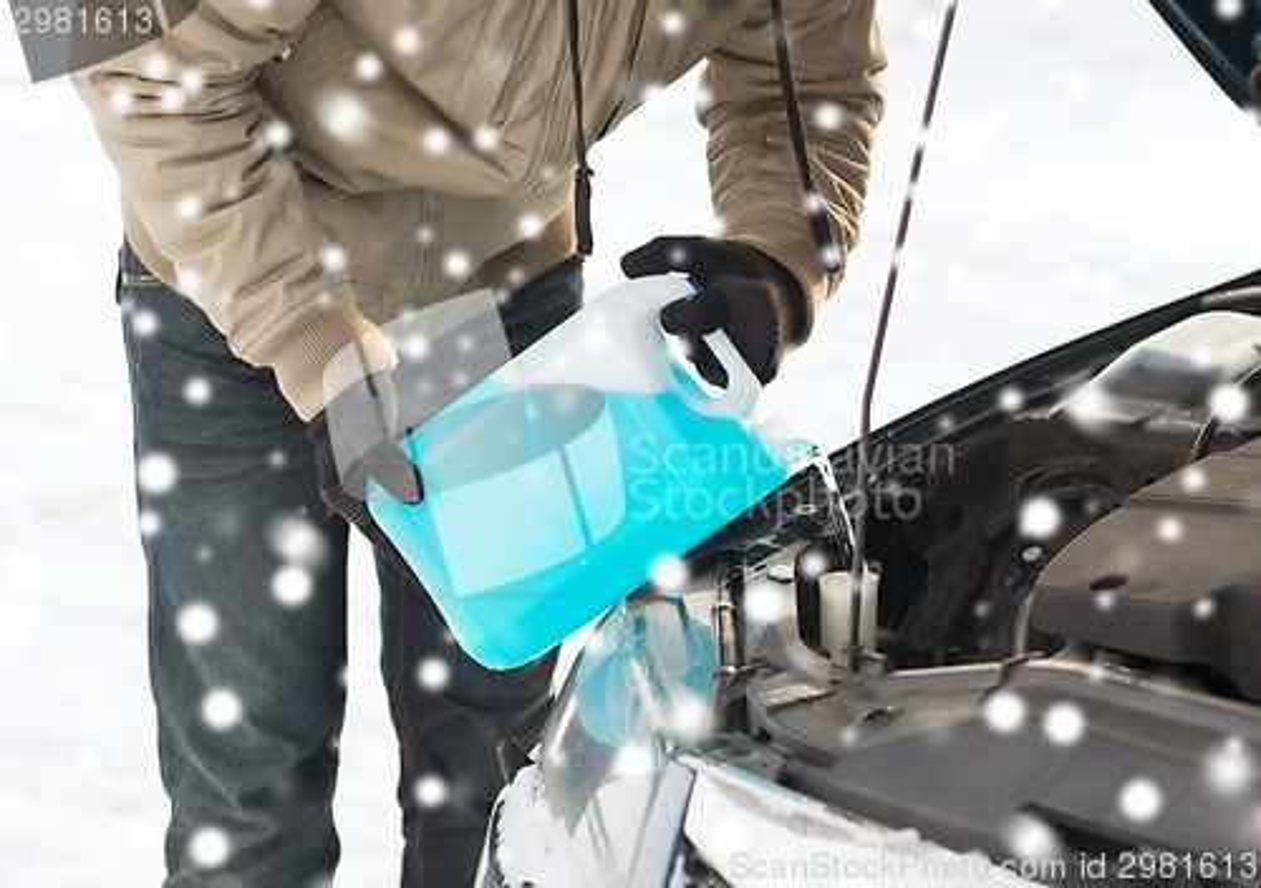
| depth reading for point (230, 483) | 2.2 metres. |
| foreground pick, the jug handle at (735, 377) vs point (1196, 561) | Point (1196, 561). |
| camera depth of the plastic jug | 1.9 metres. |
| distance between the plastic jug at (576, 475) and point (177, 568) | 0.5 metres. |
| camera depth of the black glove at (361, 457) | 2.0 metres. |
